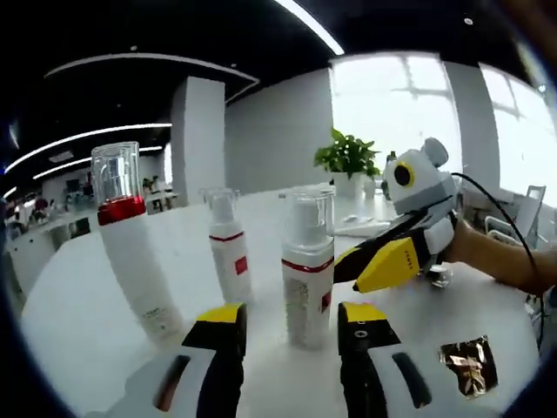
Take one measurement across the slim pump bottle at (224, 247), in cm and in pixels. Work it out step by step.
Real size ~ 3.3 cm
Edge pixels: (211, 249), (246, 244)
Size in pixels = sqrt((246 - 211)**2 + (249 - 244)**2) = 35 px
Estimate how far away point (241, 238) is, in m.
0.164
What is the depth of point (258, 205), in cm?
76.1
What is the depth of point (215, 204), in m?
0.149
